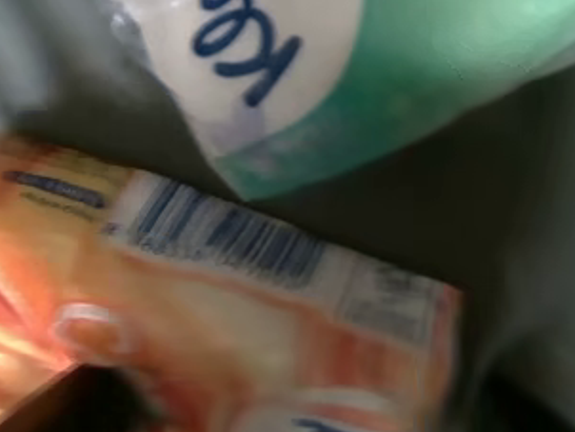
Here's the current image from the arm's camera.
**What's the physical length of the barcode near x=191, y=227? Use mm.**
My estimate is 24 mm.

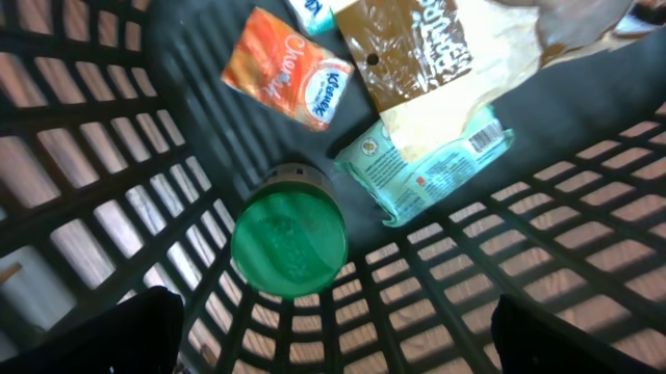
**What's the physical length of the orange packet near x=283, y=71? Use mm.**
My estimate is 68 mm.

